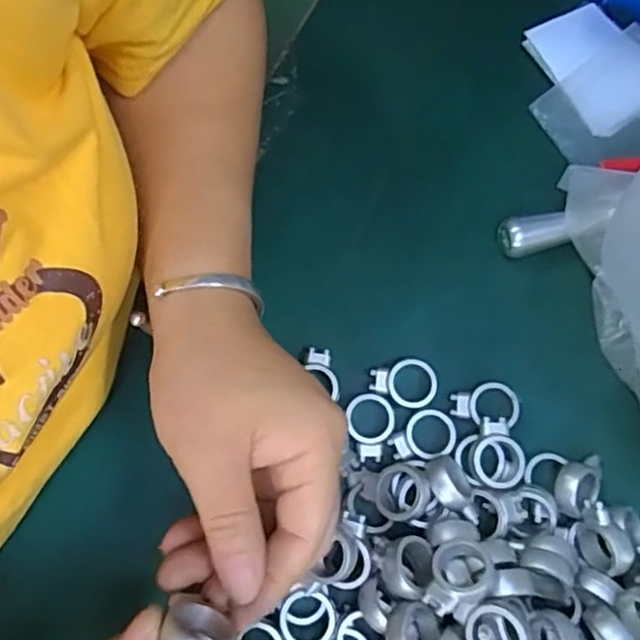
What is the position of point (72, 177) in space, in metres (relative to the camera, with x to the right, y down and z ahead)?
(-0.083, -0.048, 0.208)

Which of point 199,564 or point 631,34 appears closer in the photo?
point 199,564

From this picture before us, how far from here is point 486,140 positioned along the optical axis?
14.85 inches

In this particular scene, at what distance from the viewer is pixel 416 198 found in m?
0.369

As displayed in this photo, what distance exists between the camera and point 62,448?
0.979 ft

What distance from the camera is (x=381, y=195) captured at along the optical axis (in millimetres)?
370

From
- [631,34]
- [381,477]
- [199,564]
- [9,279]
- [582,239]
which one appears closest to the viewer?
[9,279]

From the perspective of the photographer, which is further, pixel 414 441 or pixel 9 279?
pixel 414 441

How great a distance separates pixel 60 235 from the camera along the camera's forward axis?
213mm

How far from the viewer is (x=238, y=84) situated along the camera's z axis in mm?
283

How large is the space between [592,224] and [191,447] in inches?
9.46

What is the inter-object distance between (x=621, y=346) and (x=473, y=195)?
0.375 feet

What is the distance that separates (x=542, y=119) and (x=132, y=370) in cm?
26.8

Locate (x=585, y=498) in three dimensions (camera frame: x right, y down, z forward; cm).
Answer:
(12.8, 8.6, 31.3)

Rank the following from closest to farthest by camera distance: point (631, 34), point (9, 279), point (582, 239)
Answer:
1. point (9, 279)
2. point (582, 239)
3. point (631, 34)

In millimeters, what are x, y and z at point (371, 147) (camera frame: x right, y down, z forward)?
(31, -103, 378)

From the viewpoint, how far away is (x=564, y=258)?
0.352 metres

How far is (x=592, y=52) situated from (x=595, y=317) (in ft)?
0.518

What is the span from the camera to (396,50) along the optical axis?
1.304ft

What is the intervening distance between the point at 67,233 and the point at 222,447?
9.1cm

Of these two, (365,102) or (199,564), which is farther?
(365,102)

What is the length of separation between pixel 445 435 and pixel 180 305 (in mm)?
159

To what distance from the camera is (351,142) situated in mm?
378
